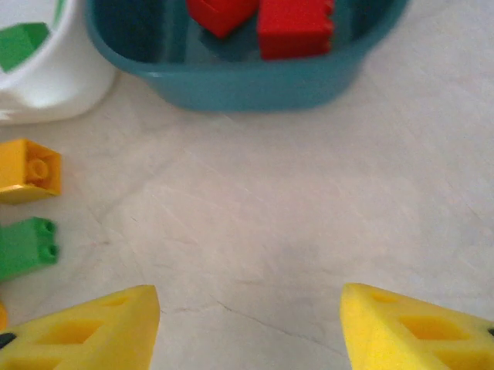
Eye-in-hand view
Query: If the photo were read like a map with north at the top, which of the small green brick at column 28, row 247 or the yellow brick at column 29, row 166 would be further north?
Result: the yellow brick
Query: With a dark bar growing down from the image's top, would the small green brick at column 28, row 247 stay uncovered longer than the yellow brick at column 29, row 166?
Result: yes
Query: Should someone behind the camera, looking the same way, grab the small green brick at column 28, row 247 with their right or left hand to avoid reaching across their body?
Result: left
